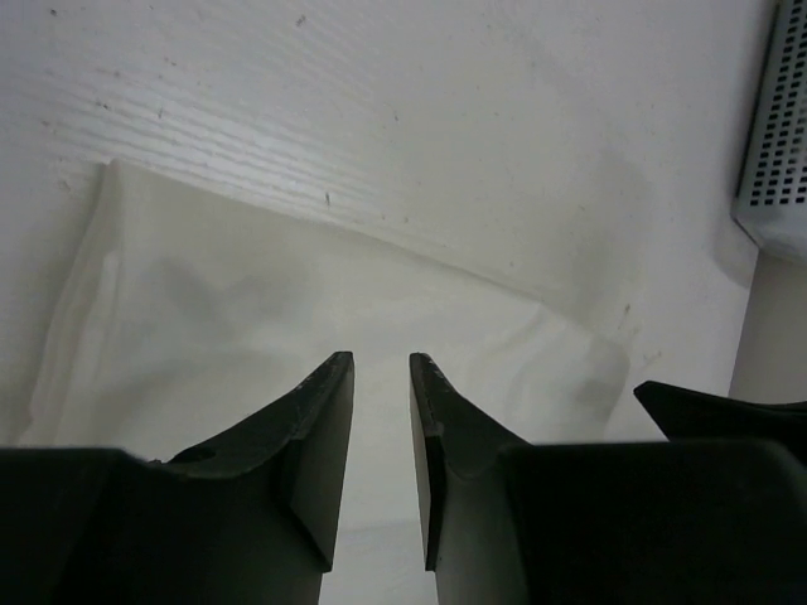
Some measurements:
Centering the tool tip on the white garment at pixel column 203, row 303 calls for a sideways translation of six centimetres left.
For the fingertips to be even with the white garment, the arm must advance three centimetres.
